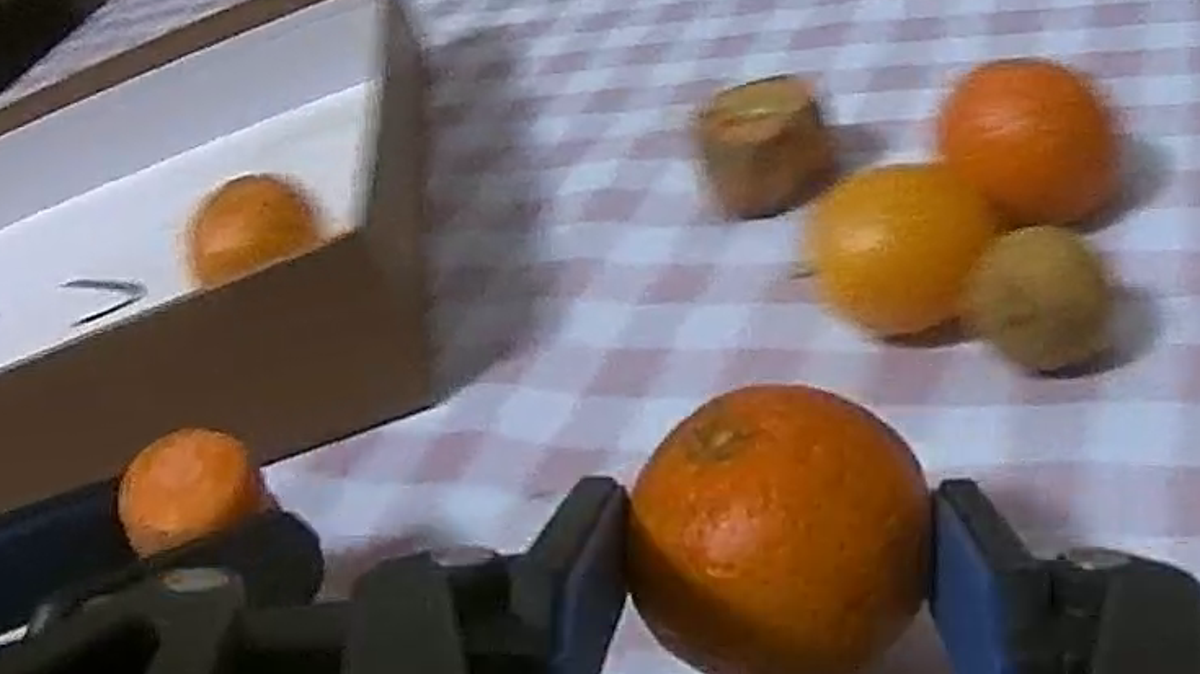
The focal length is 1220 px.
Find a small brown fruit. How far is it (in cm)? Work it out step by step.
Position in the image: (1034, 296)
Endpoints: (964, 301), (1114, 301)
Apparent span = 1114 − 964 = 150 px
Actual span ≈ 2.6 cm
Depth = focal length × actual span / apparent span = 1220 × 2.6 / 150 = 21.1 cm
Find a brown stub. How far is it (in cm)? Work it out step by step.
Position in the image: (764, 149)
Endpoints: (701, 167), (833, 129)
Apparent span = √((833 − 701)² + (167 − 129)²) = 137 px
Actual span ≈ 3.2 cm
Depth = focal length × actual span / apparent span = 1220 × 3.2 / 137 = 28.5 cm
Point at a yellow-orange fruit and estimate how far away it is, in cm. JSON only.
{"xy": [903, 247], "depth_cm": 22.1}
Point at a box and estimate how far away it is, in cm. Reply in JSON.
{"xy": [320, 353], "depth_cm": 24.1}
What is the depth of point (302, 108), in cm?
41.6
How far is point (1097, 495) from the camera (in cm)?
18.9
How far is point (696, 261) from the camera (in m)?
0.278
